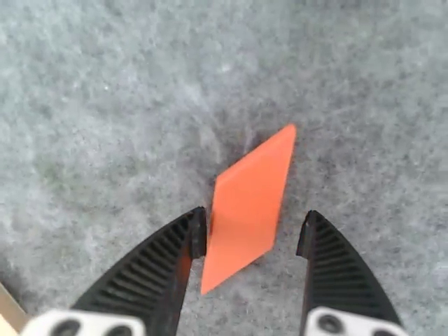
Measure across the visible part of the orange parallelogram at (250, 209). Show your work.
Actual span: about 2.6 cm
Opposite edges: (213, 202), (278, 215)
Span in the image = sqrt((278 - 213)^2 + (215 - 202)^2) = 66 px
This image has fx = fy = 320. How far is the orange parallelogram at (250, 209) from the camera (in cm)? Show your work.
Depth = focal length * actual span / span in the image = 320 * 2.6 / 66 = 12.6 cm
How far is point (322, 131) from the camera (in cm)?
12.8
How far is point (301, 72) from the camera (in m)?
0.123
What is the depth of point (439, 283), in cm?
14.6
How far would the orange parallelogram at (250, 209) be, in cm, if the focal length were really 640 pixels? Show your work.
Depth = focal length * actual span / span in the image = 640 * 2.6 / 66 = 25.2 cm
